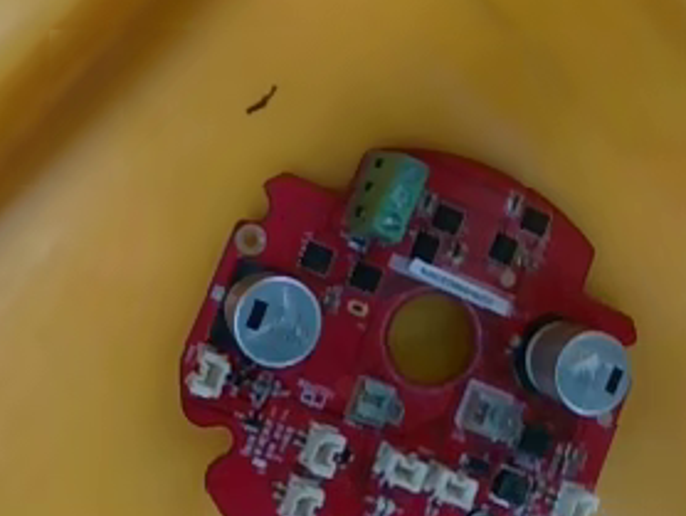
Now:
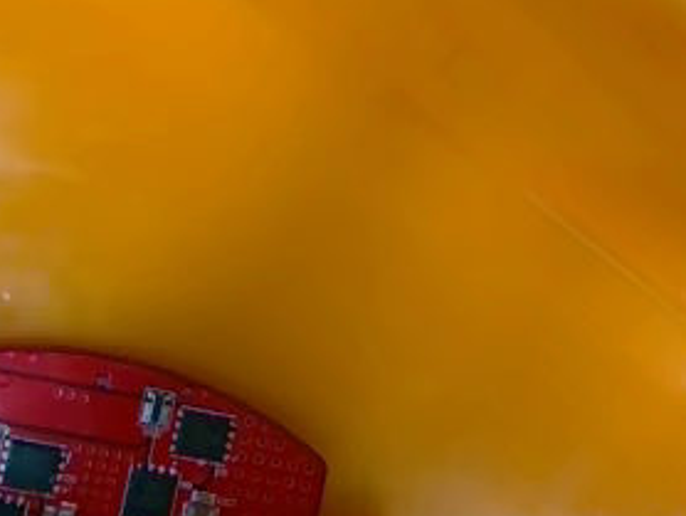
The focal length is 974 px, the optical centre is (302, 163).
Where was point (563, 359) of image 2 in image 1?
[648, 261]
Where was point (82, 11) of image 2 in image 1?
[416, 21]
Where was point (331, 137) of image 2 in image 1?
[539, 111]
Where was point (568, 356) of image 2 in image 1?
[651, 260]
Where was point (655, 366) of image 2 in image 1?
out of view
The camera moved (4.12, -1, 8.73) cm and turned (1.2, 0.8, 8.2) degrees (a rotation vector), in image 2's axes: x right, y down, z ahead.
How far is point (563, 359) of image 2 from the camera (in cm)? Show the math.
In image 1: (648, 261)
Lens distortion: small
With the camera's turn undone = (648, 261) rotated by (-1.2, -0.8, -8.2) degrees = (645, 232)
Shift in y = 232 − 359 = -127 px
Pixels from centre = 232 − 163 = 69 px
Depth = (focal length × move down − pixels from centre × move ahead) / shift = (974 × (-1) − 69 × 8.73) / (-127) = (-974 − 602.37) / (-127) = -1576.37 / (-127) = 12.4 cm
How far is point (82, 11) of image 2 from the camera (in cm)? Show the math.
In image 1: (416, 21)
Lens distortion: small
With the camera's turn undone = (416, 21) rotated by (-1.2, -0.8, -8.2) degrees = (382, 28)
Shift in x = 382 − 82 = 300 px
Pixels from centre = 382 − 302 = 80 px
Depth = (focal length × move right − pixels from centre × move ahead) / shift = (974 × 4.12 − 80 × 8.73) / 300 = (4012.88 − 698.4) / 300 = 3314.48 / 300 = 11.0 cm
